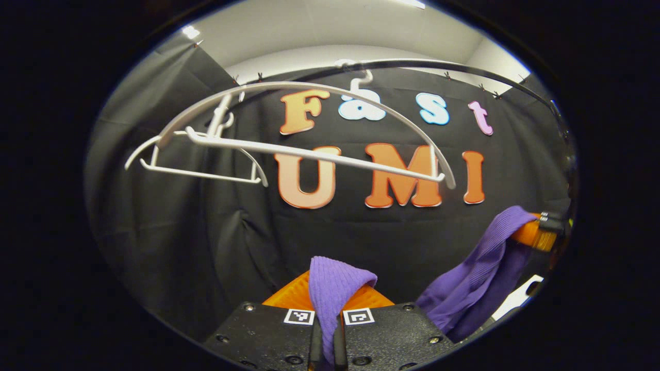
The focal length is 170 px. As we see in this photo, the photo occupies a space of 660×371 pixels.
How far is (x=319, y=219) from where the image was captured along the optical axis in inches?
26.68

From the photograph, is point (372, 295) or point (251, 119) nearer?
point (372, 295)

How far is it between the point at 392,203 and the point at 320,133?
0.455 m

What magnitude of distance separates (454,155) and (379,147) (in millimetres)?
385

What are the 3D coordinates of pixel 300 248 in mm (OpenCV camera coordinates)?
(-127, 316, 706)

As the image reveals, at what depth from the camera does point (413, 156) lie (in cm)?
61.9

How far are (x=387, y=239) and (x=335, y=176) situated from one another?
371 mm

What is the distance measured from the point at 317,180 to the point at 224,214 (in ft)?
1.572

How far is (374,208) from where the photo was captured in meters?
0.635

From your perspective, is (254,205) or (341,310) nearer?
(341,310)

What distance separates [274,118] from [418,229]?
2.945ft

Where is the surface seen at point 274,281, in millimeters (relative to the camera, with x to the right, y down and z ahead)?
(-286, 559, 705)

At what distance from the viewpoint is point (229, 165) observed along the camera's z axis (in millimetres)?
730

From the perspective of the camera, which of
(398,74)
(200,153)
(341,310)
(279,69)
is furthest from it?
(279,69)

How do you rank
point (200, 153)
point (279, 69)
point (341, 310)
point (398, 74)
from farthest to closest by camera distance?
point (279, 69) → point (398, 74) → point (200, 153) → point (341, 310)

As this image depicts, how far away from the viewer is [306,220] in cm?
69.0

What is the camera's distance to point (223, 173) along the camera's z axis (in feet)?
2.292

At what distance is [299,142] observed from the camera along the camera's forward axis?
705 mm

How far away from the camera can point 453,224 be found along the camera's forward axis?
1.919ft

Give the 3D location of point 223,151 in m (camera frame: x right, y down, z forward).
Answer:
(-0.536, -0.214, 0.702)

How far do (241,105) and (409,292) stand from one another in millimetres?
1040

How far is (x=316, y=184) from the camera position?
27.15 inches

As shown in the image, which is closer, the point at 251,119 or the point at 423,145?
the point at 423,145
